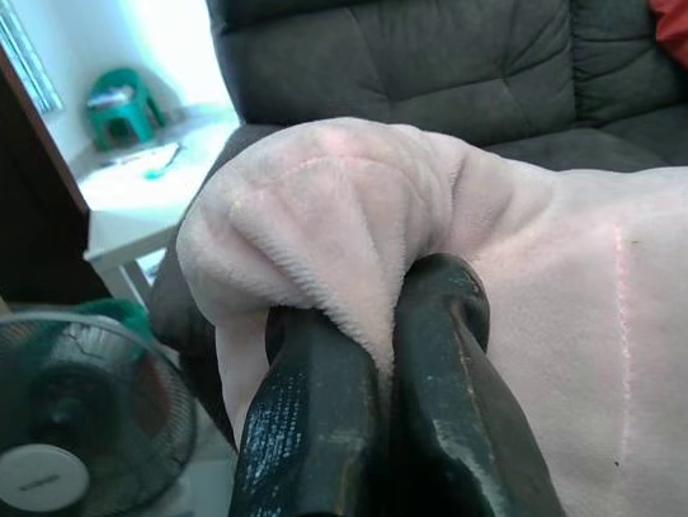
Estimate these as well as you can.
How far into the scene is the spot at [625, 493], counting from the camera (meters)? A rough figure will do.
0.09 meters.
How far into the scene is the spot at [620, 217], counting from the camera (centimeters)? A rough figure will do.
11 centimeters.
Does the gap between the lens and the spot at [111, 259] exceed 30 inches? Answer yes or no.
Yes.
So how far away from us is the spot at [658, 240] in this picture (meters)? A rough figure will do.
0.10 meters.
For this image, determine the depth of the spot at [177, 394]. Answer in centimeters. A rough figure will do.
68 centimeters.
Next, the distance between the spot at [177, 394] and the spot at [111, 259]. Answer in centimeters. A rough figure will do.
63 centimeters.
